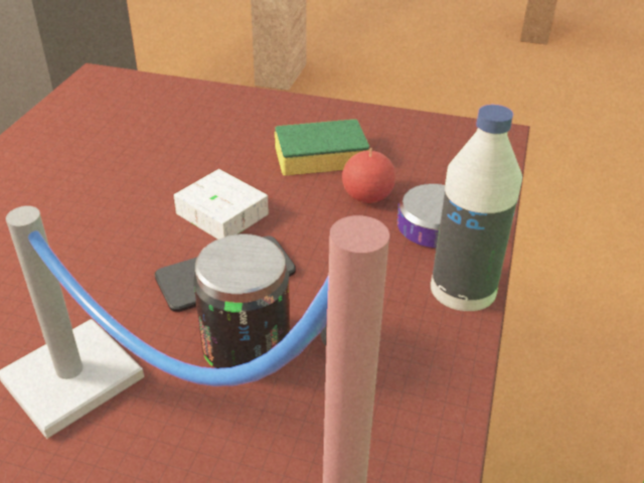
**What's the range from the camera to the box at pixel (x=221, y=204)? Roughly is fine.**
0.85 meters

**What's the range from the camera to the spot at pixel (x=16, y=236)? Roughly is fine.**
0.55 meters

**What's the range from the camera to the sponge at pixel (x=318, y=146)? Roughly is fine.**
0.94 meters

**What's the range from the camera to the bottle at pixel (x=477, y=214)? Roughly is fine.**
0.68 meters

**What's the range from the camera to the spot at pixel (x=300, y=105)? Roughly is fine.**
1.09 meters

**What's the range from the camera to the jar at pixel (x=240, y=299)? Roughly is fine.**
0.62 meters

**Quick one: depth of the spot at pixel (x=523, y=213)? Roughly is fine.**
2.25 meters

**Measure the straight-line distance from the bottle at pixel (x=477, y=214) to the spot at pixel (x=343, y=296). Roughly is fine.**
0.44 meters

